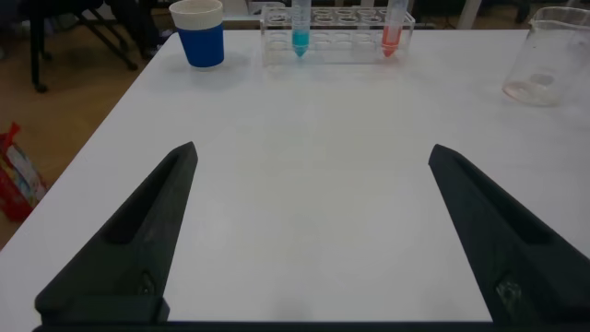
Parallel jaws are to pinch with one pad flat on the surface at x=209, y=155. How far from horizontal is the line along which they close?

90 degrees

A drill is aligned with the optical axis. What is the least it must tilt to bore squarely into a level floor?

46 degrees

